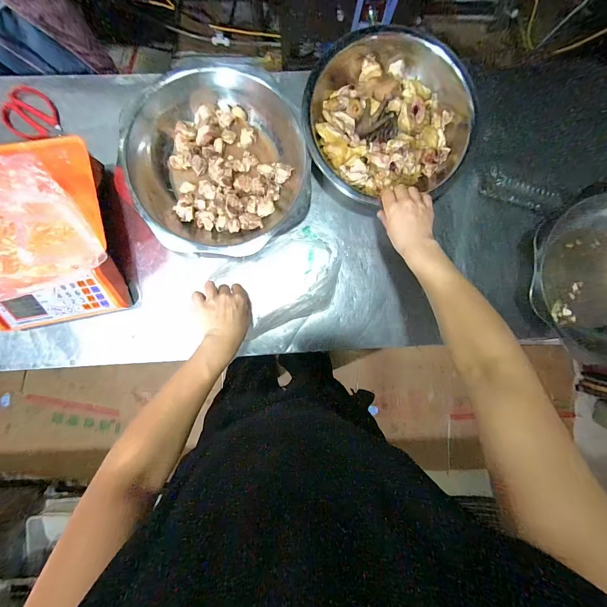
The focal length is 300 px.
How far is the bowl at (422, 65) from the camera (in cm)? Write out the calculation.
Edge pixels: (378, 25), (378, 207)
Actual size ≈ 36.6 cm
Size in pixels = 207 − 25 = 182 px
Depth = focal length × actual size / size in pixels = 300 × 36.6 / 182 = 60.3 cm
